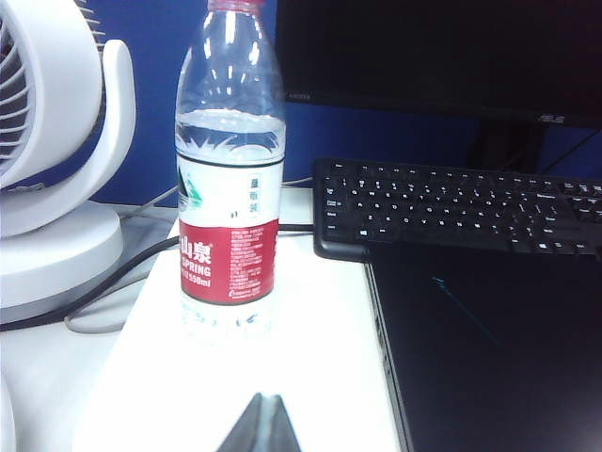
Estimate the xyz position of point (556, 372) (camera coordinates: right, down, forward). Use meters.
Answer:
(0.147, 0.086, 0.255)

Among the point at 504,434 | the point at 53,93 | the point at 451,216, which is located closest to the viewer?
the point at 504,434

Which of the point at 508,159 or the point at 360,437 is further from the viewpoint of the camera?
the point at 508,159

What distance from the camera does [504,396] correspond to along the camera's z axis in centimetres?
23.3

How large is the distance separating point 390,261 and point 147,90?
38.5 cm

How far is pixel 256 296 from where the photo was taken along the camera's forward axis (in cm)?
27.1

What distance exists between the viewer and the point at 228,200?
23.5 centimetres

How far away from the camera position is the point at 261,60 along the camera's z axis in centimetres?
21.9

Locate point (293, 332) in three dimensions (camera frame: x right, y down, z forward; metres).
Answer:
(-0.011, 0.074, 0.298)

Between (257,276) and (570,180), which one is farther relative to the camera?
(570,180)

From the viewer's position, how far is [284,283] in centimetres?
35.8

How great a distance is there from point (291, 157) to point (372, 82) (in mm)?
186

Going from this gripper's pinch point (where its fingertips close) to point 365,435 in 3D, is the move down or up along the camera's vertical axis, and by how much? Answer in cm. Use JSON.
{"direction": "down", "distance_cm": 7.2}

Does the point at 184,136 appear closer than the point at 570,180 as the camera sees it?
Yes

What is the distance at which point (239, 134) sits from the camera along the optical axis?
22.0cm

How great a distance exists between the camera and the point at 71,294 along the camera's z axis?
367 millimetres

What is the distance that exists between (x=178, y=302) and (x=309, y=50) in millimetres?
274

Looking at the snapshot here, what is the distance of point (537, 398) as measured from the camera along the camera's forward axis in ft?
0.768

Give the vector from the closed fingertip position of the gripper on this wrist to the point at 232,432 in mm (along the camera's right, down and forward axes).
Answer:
(-30, 67, 125)

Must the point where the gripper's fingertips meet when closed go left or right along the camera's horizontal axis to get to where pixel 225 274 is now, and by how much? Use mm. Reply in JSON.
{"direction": "left", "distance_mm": 41}

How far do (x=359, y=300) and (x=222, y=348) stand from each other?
0.404 ft

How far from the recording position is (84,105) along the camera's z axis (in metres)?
0.338

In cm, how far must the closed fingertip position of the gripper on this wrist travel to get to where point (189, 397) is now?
16.4

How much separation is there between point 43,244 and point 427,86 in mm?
395

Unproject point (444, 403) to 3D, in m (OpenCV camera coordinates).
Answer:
(0.071, 0.092, 0.224)

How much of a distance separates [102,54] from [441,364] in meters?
0.372

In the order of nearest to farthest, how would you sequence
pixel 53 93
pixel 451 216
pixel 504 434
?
pixel 504 434
pixel 53 93
pixel 451 216
